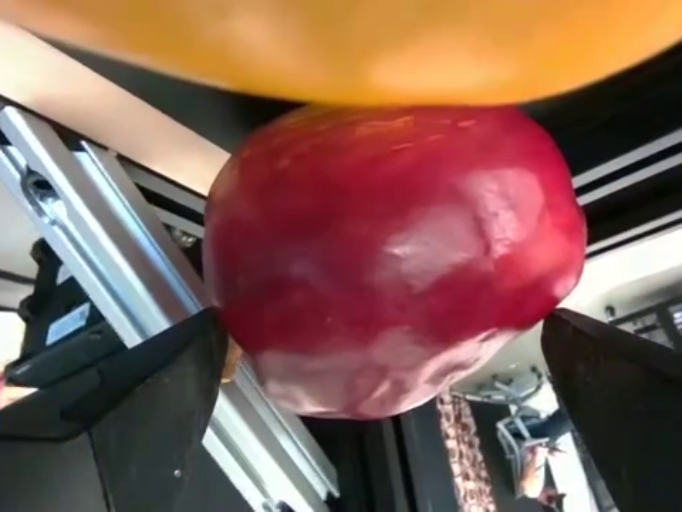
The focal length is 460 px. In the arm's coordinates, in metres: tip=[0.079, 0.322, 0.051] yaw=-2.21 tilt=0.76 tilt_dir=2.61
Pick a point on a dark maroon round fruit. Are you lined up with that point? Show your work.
Dark maroon round fruit: at (391, 256)
Where the gripper would land, going straight down: (372, 147)
Gap right in the picture ≈ -0.004 m
Gap up in the picture ≈ 0.036 m (as if seen from straight overhead; perspective puts the point's pixel below the landing spot)
Picture right, in the arm's axes = (cos(yaw), sin(yaw)) = (cos(-2.21), sin(-2.21)) = (-0.597, -0.803)
Picture up, in the arm's axes = (-sin(yaw), cos(yaw)) = (0.803, -0.597)
Move = gap right * picture right + gap up * picture up = -0.004 * (-0.597, -0.803) + 0.036 * (0.803, -0.597) = (0.031, -0.018) m
Target = tip + move = (0.079, 0.322) + (0.031, -0.018) = (0.110, 0.304) m
Distance to move = sqrt(0.031^2 + (-0.018)^2) = 0.036 m
Lined up (within 0.02 m)? 0.036 >= 0.02, so no
